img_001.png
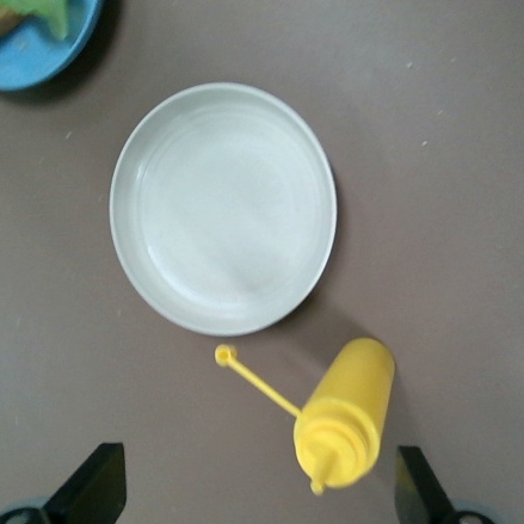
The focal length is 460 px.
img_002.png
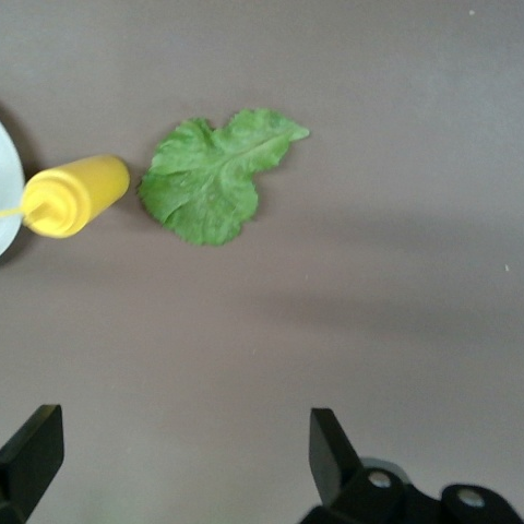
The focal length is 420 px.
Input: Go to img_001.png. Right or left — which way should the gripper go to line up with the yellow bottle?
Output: Right.
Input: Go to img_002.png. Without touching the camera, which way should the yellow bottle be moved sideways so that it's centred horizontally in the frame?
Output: Right.
